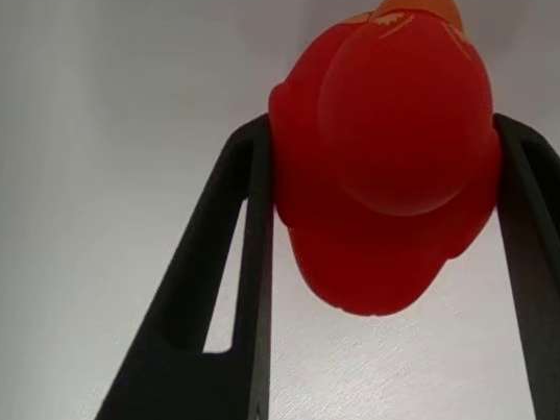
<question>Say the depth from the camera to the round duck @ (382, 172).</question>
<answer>3.8 inches from the camera.</answer>
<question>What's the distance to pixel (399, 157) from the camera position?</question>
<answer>3.8 inches or so.</answer>
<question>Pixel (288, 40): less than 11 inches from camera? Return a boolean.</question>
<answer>True</answer>
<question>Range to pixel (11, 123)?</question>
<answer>Approximately 5.6 inches.</answer>
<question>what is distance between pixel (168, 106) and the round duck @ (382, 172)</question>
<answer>2.3 inches or so.</answer>
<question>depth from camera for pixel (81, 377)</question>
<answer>Depth: 6.2 inches.</answer>
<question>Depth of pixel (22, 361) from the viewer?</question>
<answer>6.2 inches from the camera.</answer>
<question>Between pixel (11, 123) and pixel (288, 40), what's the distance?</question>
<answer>It's about 2.4 inches.</answer>
